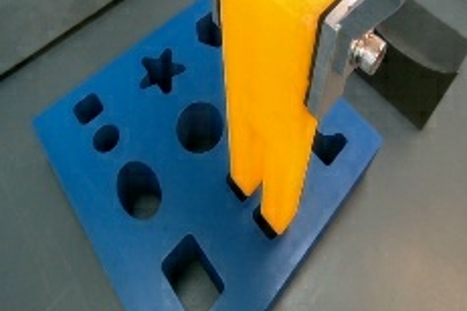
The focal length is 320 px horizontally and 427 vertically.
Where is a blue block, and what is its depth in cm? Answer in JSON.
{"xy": [116, 144], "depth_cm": 29.5}
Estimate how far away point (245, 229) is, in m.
0.244
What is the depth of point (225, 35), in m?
0.155
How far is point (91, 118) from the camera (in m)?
0.307
